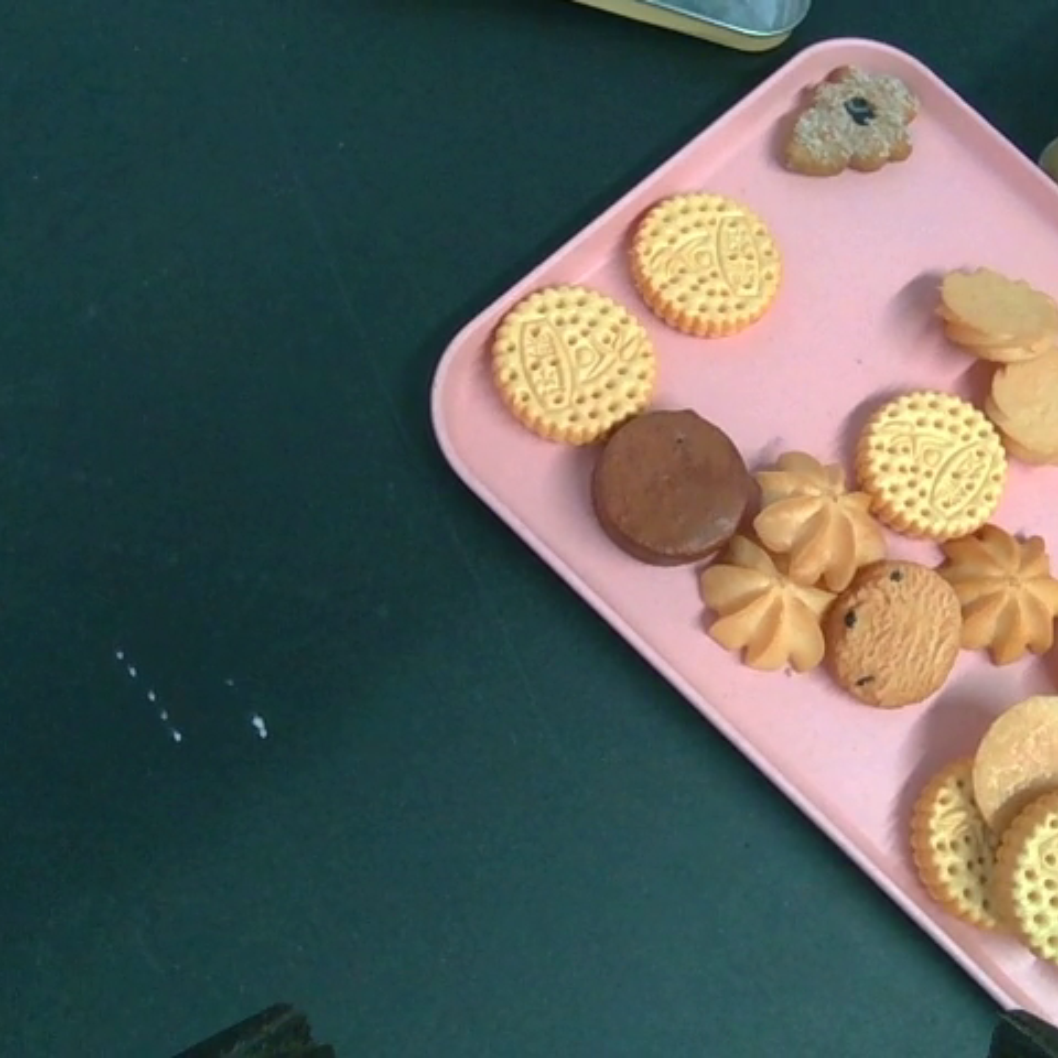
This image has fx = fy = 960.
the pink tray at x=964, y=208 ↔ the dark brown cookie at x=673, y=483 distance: 15.5 cm
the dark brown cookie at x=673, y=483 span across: 4.4 cm
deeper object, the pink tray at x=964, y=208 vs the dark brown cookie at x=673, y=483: The pink tray
